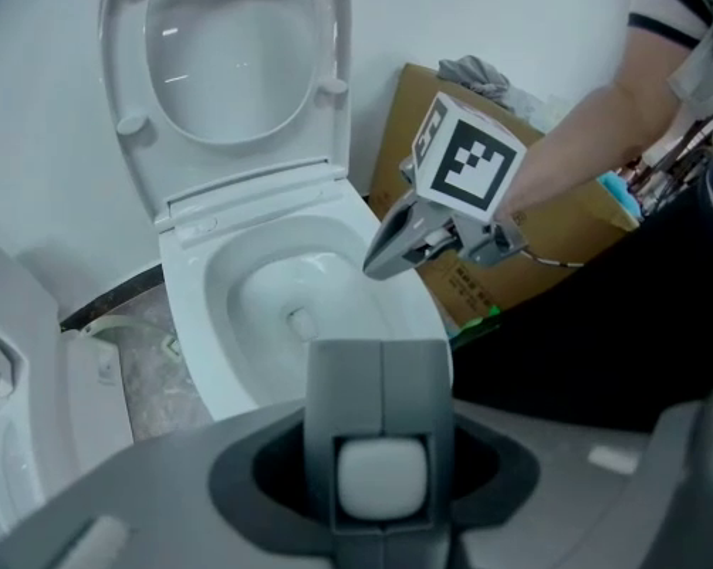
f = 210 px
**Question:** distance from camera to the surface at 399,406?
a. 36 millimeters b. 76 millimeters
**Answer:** b

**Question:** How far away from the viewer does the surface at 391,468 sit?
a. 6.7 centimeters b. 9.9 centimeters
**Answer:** a

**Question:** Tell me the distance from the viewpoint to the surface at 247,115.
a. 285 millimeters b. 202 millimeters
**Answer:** a

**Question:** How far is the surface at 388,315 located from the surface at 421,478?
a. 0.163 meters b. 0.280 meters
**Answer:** b

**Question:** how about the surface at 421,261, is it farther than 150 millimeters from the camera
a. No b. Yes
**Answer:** b

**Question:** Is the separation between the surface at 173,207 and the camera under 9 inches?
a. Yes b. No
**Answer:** b

